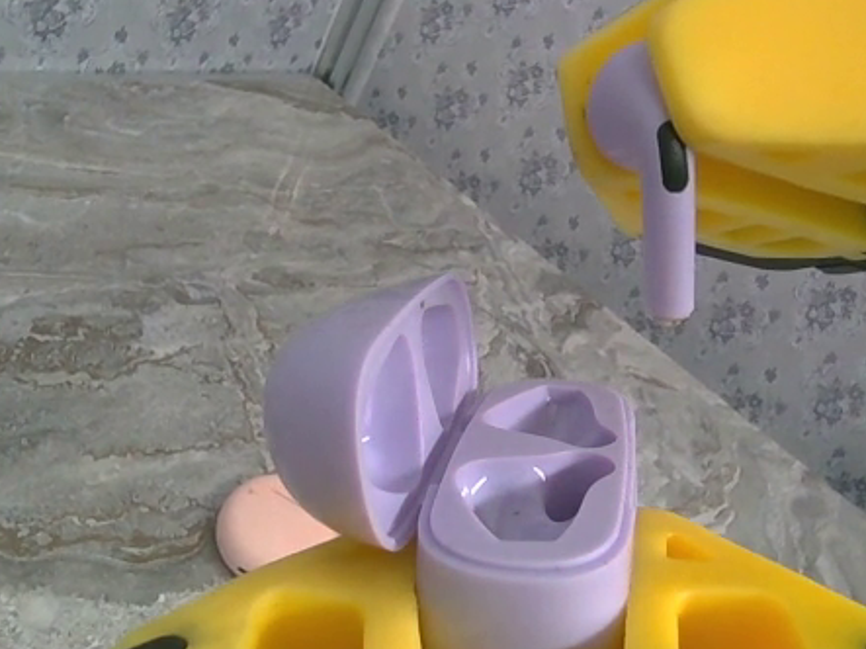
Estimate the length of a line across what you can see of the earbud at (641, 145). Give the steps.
Real span: about 3.0 cm
Edge pixels: (613, 56), (693, 308)
Apparent span = sqrt((693 - 613)^2 + (308 - 56)^2) = 264 px
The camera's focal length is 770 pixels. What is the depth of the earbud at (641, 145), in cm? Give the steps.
Depth = focal length * real span / apparent span = 770 * 3.0 / 264 = 8.8 cm
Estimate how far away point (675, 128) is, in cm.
8.4
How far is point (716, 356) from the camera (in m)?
0.715
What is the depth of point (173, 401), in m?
0.360
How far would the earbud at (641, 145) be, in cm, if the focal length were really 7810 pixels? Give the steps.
Depth = focal length * real span / apparent span = 7810 * 3.0 / 264 = 88.8 cm
